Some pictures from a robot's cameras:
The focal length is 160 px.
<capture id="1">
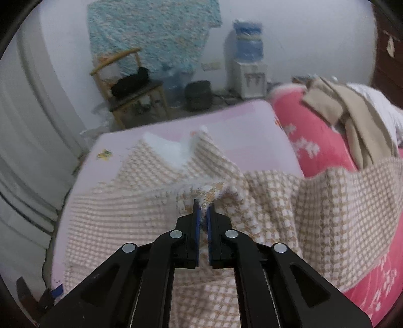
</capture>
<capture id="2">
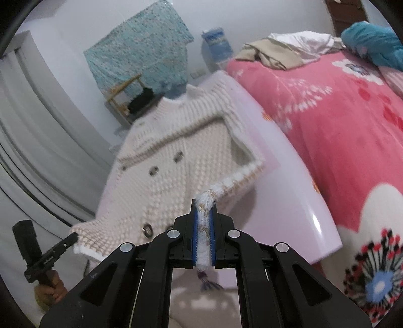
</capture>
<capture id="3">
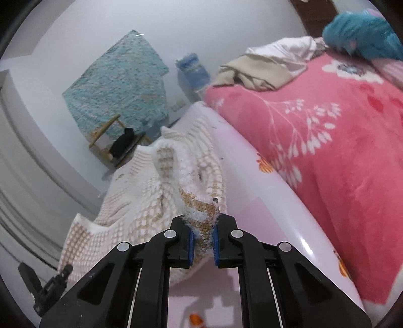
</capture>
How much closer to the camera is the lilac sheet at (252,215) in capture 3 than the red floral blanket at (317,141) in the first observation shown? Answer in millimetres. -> 33 mm.
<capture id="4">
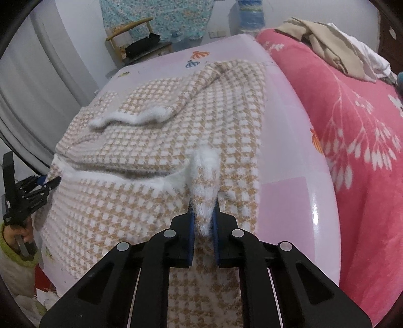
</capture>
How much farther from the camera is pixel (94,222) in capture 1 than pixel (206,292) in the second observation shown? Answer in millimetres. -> 50 mm.
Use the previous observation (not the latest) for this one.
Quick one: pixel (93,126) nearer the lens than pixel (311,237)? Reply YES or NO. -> NO.
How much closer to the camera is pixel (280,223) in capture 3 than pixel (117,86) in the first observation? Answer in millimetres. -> 660 mm.
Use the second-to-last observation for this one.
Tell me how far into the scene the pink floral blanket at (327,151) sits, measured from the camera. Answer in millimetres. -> About 168 mm.
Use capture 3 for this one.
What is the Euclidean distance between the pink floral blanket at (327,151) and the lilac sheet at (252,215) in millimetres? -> About 143 mm.
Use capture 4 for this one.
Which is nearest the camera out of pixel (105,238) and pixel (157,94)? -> Pixel (105,238).
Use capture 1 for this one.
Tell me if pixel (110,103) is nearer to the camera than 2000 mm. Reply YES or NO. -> YES.
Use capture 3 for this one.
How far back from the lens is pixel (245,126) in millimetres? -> About 342 mm.
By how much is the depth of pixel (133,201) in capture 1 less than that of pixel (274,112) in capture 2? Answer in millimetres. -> 85 mm.
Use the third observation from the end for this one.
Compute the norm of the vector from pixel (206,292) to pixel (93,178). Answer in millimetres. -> About 1727 mm.
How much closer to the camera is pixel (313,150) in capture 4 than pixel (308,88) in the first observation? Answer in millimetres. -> 171 mm.
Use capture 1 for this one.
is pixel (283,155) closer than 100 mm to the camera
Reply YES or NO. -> NO.
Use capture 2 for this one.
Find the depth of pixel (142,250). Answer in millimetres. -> About 69 mm.
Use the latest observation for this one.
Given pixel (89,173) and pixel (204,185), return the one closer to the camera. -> Pixel (204,185).
